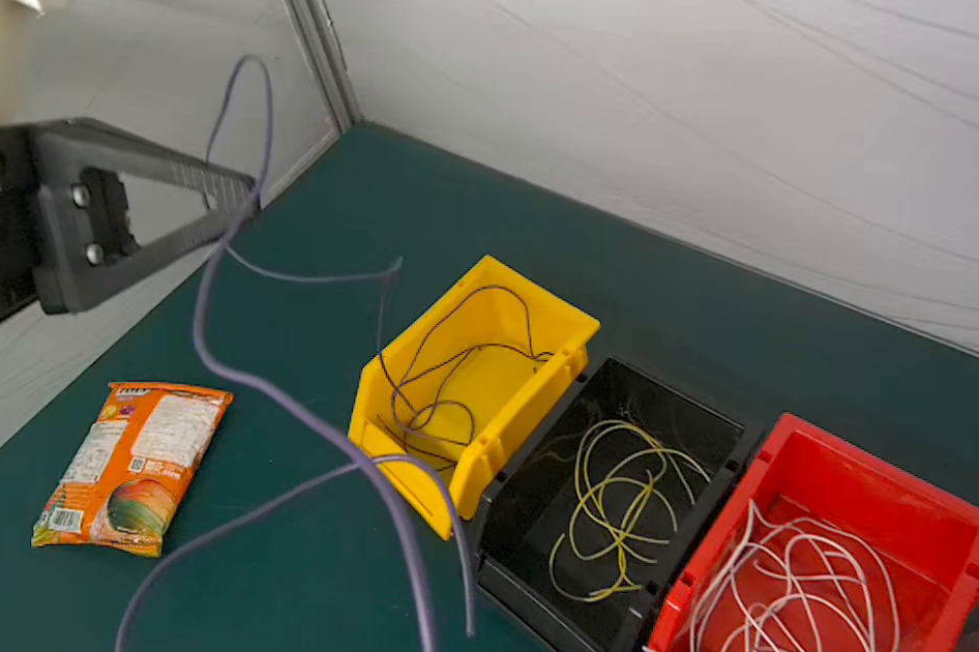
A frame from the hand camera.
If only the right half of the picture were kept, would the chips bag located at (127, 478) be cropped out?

yes

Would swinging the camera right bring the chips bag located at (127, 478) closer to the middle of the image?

no

